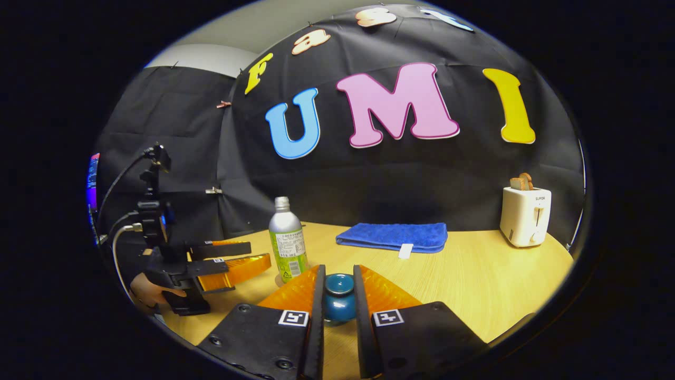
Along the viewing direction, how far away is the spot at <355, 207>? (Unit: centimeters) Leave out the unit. 67
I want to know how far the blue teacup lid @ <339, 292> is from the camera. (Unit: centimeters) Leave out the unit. 10
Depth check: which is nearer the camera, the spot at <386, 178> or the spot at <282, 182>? spot at <386, 178>
